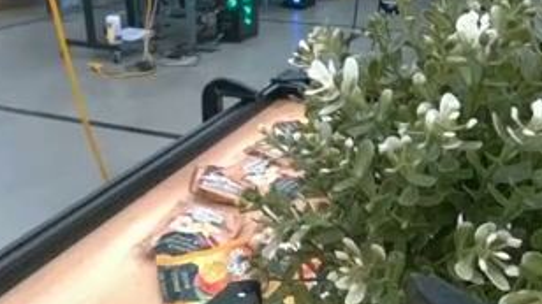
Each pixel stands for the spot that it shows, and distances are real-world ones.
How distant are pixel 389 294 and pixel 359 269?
0.44 inches

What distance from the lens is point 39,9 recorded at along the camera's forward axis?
19.179 ft

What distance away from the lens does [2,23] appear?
536.8cm

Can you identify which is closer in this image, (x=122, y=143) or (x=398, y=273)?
(x=398, y=273)

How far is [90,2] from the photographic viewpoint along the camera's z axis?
13.752 ft

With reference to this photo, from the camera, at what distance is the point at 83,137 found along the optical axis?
114.10 inches

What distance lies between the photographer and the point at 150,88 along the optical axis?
3.614 meters

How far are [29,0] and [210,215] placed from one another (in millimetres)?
6052

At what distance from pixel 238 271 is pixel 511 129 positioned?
0.277 meters

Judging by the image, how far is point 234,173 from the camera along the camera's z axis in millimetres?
560

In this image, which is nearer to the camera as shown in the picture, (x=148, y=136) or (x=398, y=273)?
(x=398, y=273)

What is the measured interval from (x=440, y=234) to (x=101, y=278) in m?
0.302

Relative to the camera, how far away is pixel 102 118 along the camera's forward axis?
10.295ft

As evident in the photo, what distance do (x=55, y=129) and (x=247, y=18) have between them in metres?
2.180

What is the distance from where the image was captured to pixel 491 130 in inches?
6.38

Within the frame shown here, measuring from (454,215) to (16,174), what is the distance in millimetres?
2608

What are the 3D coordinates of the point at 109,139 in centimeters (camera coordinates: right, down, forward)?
(-80.8, -5.8, 287.8)

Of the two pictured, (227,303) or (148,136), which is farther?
(148,136)

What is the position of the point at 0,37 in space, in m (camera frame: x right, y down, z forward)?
(-2.350, -0.989, 5.028)

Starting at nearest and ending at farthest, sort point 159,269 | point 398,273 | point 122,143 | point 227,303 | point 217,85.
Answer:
point 227,303 → point 398,273 → point 159,269 → point 217,85 → point 122,143

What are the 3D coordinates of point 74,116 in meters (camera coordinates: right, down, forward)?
(-1.085, -0.190, 3.177)

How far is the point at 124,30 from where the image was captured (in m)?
4.137

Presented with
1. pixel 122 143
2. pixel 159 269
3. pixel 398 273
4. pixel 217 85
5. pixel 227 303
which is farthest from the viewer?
pixel 122 143
